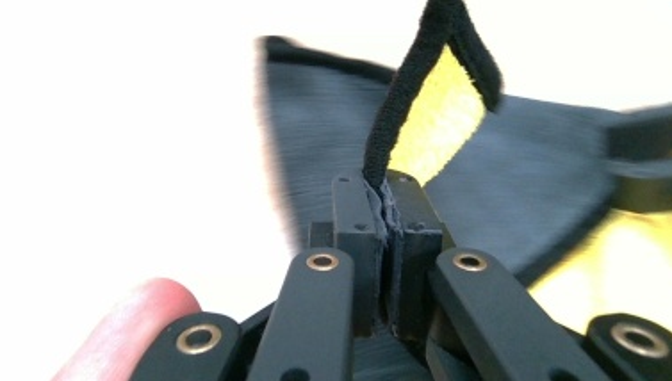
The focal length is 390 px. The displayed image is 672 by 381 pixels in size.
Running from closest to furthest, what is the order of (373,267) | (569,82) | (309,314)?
(309,314) → (373,267) → (569,82)

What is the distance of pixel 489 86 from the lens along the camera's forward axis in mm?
127

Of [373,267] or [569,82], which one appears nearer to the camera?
[373,267]

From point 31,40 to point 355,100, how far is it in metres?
0.192

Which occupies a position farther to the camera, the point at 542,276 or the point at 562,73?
the point at 562,73

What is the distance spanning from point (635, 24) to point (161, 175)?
37.7cm

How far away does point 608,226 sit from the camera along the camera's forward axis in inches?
7.43

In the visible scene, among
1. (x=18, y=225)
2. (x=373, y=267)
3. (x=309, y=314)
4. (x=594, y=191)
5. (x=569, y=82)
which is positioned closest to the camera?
(x=309, y=314)

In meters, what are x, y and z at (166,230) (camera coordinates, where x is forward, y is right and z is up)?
(0.166, -0.073, -0.017)

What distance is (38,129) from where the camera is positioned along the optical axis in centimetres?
18.8

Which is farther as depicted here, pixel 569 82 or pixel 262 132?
pixel 569 82

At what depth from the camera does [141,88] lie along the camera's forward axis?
21.2 cm

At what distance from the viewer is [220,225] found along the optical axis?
170mm

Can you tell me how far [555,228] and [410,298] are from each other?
132 mm

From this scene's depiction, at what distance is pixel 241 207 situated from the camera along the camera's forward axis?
0.177m

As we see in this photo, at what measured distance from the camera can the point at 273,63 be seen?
0.742ft

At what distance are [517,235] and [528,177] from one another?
0.038 metres

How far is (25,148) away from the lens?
181 millimetres

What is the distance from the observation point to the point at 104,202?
17.0 centimetres

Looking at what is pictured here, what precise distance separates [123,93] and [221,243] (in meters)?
0.108

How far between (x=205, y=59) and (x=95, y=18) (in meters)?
0.079

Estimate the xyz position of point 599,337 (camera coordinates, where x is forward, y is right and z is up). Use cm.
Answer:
(5.6, 3.8, -2.1)

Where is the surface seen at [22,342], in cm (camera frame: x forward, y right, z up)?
(13.5, -11.1, -5.4)
